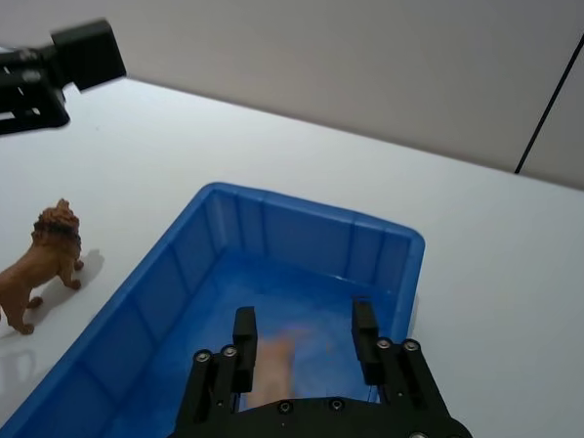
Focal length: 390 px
**Question:** Could you work out the distance between the box at (305, 203) and the spot at pixel (362, 112)?
**Answer:** 24.6 cm

**Question:** Which of the spot at pixel (560, 147) and the box at (305, 203) is at the front, depth-wise?
**Answer:** The box at (305, 203)

**Question:** Tell me the distance between the spot at pixel (560, 147) and the spot at pixel (198, 373).
**Answer:** 44.8 cm

**Question:** Which is nearer in depth, the spot at pixel (173, 311) or the spot at pixel (405, 307)?
**Answer:** The spot at pixel (405, 307)

